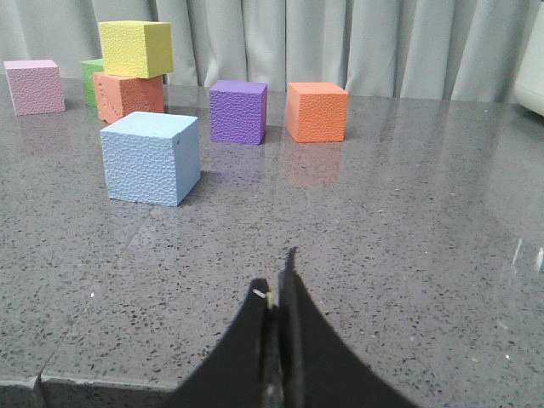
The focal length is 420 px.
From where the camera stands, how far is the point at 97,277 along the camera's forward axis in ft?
0.856

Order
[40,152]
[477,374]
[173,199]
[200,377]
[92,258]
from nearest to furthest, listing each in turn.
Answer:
[200,377] < [477,374] < [92,258] < [173,199] < [40,152]

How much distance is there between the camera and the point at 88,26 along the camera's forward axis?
73.0 centimetres

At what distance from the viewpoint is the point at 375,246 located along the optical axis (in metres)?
0.306

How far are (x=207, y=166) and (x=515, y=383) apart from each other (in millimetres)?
314

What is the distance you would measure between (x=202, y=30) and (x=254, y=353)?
2.423 ft

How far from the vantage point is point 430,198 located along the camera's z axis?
0.383 m

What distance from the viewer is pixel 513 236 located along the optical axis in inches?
12.91

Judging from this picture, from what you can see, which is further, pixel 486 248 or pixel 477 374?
pixel 486 248

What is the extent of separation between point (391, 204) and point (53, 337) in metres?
0.273

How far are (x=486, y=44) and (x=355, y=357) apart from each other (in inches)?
30.08

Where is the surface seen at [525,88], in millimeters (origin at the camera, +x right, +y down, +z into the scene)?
(378, -173, 629)

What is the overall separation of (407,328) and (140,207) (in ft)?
0.730

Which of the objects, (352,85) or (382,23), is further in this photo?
(352,85)

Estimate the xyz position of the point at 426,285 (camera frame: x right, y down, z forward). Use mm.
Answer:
(98, 51, 268)

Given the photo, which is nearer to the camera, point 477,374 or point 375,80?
point 477,374

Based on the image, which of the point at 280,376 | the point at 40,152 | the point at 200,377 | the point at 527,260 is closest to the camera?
the point at 200,377

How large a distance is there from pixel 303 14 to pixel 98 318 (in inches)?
24.07

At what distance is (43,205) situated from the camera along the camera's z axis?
339 millimetres

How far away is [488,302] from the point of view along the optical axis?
0.256m

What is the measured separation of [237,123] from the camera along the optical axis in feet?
1.586

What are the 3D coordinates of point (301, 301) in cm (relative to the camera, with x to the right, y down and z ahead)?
(0.7, 2.2, 9.7)

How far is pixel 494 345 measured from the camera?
226 mm
